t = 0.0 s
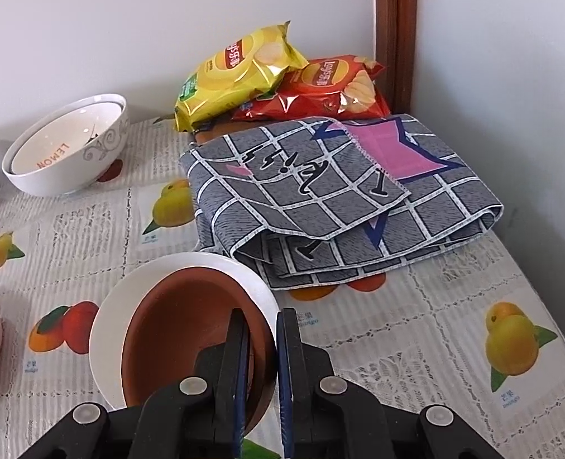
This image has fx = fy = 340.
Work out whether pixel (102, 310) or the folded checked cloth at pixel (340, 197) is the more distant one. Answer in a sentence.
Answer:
Comparing pixel (102, 310) with the folded checked cloth at pixel (340, 197), the object at greater depth is the folded checked cloth at pixel (340, 197).
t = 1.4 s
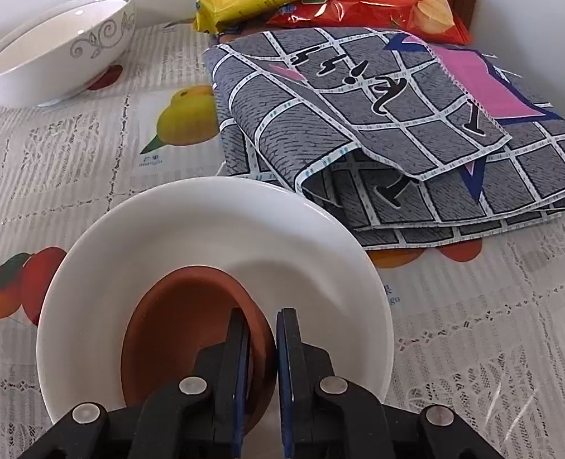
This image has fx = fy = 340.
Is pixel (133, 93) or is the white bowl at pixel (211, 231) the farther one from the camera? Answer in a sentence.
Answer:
Seen from the camera, of pixel (133, 93) and the white bowl at pixel (211, 231) the further one is pixel (133, 93).
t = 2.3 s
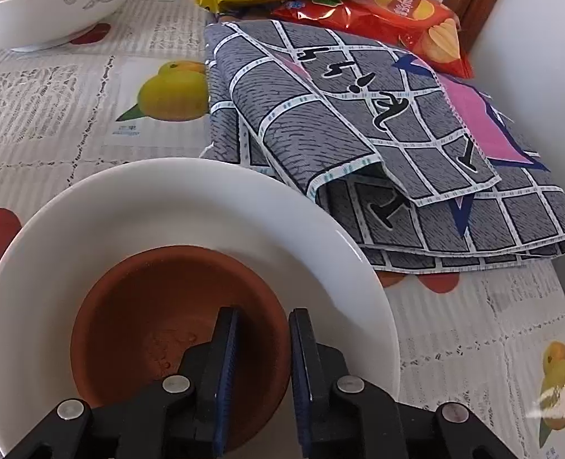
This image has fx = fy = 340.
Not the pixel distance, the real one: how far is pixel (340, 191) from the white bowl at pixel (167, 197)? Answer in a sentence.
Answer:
The direct distance between pixel (340, 191) and the white bowl at pixel (167, 197) works out to 8.8 cm.
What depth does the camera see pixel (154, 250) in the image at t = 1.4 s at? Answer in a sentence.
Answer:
The distance from the camera to pixel (154, 250) in the image at t = 1.4 s is 13.5 cm.
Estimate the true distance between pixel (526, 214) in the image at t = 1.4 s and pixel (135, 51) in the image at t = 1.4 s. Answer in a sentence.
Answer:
distance from pixel (526, 214) in the image at t = 1.4 s to pixel (135, 51) in the image at t = 1.4 s is roughly 39.9 cm
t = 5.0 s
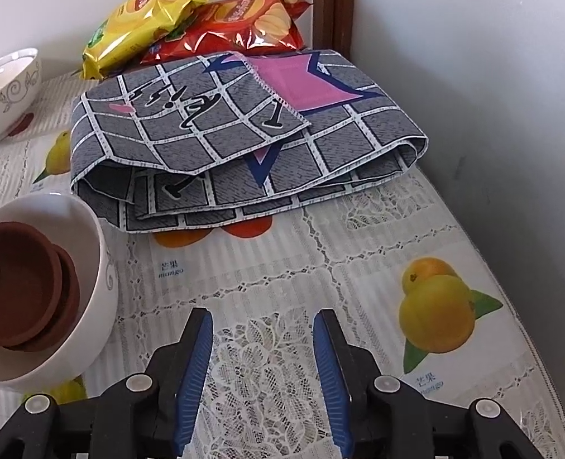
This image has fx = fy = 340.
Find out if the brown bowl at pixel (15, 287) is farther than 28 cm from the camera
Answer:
No.
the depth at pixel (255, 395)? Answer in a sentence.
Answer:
Measured from the camera, pixel (255, 395) is 16.6 cm away.
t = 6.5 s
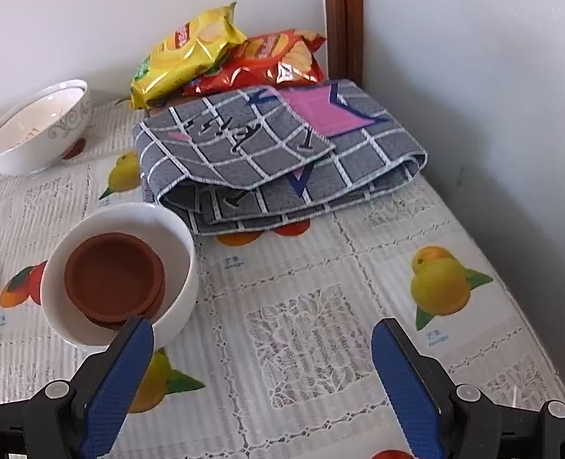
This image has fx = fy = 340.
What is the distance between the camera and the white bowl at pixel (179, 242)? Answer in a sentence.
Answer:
Looking through the camera, the white bowl at pixel (179, 242) is about 23.7 cm away.
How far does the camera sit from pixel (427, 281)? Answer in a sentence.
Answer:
Pixel (427, 281) appears at a camera distance of 25.7 cm.
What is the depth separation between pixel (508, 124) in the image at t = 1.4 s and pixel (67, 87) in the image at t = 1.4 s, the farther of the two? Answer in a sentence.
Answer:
Pixel (67, 87) in the image at t = 1.4 s sits deeper in the scene than pixel (508, 124) in the image at t = 1.4 s, by 4.9 cm.
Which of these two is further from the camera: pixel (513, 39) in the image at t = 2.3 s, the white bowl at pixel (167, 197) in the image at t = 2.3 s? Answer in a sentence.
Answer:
Of pixel (513, 39) in the image at t = 2.3 s and the white bowl at pixel (167, 197) in the image at t = 2.3 s, the one farther from the camera is pixel (513, 39) in the image at t = 2.3 s.
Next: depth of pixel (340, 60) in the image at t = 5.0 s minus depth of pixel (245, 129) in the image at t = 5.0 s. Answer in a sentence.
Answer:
The offset in depth of pixel (340, 60) in the image at t = 5.0 s relative to pixel (245, 129) in the image at t = 5.0 s is 5.4 cm.
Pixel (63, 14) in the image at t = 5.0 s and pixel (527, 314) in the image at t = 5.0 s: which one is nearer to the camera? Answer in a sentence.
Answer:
Between pixel (63, 14) in the image at t = 5.0 s and pixel (527, 314) in the image at t = 5.0 s, the lens is nearest to pixel (527, 314) in the image at t = 5.0 s.
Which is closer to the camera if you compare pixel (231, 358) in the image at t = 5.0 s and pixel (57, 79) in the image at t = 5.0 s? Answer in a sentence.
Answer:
Checking pixel (231, 358) in the image at t = 5.0 s against pixel (57, 79) in the image at t = 5.0 s, the one with less depth is pixel (231, 358) in the image at t = 5.0 s.
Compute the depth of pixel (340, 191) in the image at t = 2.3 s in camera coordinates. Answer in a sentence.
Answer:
Looking through the camera, pixel (340, 191) in the image at t = 2.3 s is about 16.7 cm away.
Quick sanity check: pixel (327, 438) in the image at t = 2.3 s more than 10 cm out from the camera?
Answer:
No.
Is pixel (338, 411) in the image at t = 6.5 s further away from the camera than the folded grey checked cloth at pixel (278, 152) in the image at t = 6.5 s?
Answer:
No.
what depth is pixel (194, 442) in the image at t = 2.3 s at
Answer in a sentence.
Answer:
Pixel (194, 442) in the image at t = 2.3 s has a depth from the camera of 6.2 cm.
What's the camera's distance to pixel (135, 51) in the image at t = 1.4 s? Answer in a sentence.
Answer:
Pixel (135, 51) in the image at t = 1.4 s has a depth from the camera of 32.5 cm.
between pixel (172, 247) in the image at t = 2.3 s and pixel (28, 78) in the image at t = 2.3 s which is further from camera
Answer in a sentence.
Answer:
Out of pixel (172, 247) in the image at t = 2.3 s and pixel (28, 78) in the image at t = 2.3 s, the one further from the camera is pixel (28, 78) in the image at t = 2.3 s.
